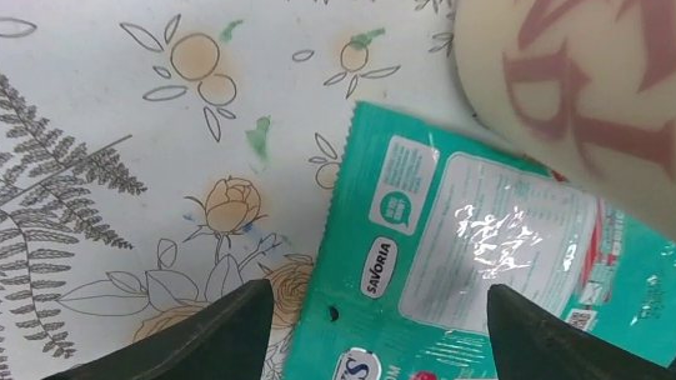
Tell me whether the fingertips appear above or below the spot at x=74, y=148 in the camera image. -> Below.
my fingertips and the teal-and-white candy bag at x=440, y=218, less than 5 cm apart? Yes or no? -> Yes.
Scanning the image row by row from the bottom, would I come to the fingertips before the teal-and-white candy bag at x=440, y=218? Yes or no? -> Yes.
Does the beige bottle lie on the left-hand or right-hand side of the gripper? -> right
